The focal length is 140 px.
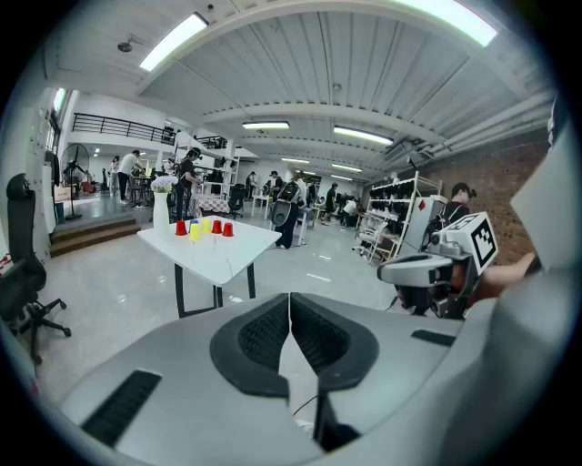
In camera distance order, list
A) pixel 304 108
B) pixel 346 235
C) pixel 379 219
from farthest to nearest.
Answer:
1. pixel 346 235
2. pixel 379 219
3. pixel 304 108

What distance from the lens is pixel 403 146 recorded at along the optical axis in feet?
7.453

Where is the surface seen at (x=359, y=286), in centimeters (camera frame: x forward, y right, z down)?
(180.1, 102.8, 83.3)

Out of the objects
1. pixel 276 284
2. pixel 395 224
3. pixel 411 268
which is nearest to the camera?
pixel 411 268

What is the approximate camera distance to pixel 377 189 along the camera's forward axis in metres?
3.955

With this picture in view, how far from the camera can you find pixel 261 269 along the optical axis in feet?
6.009

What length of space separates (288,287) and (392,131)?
3.568 metres

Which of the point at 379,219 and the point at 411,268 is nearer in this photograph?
the point at 411,268

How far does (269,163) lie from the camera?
4.859 meters

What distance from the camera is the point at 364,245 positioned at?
136.75 inches

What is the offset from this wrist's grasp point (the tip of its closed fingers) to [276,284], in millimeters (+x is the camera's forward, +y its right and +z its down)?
(1483, -160, 614)

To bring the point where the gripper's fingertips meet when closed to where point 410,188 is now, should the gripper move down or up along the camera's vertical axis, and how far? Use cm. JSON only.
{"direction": "up", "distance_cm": 86.5}

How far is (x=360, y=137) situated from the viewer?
3002 mm

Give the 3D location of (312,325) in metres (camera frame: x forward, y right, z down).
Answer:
(0.077, 0.015, 0.061)

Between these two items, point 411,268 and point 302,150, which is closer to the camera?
point 411,268

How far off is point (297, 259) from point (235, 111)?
361.6 centimetres

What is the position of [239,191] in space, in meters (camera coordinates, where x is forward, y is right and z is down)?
(3.853, -1.471, -1.121)

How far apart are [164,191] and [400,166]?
503.4cm

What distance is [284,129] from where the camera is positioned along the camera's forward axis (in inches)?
138.54

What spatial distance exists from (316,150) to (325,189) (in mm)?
1455

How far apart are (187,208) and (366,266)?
147.00 inches

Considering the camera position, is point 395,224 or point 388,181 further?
point 388,181

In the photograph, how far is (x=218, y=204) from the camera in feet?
8.937

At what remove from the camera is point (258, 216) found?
472.6 centimetres

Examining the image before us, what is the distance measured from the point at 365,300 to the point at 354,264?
3.399 feet

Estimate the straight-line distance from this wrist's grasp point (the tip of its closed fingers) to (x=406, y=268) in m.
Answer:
0.140

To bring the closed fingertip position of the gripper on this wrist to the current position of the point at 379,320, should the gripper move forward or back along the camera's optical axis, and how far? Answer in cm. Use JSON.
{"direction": "back", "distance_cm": 5.4}
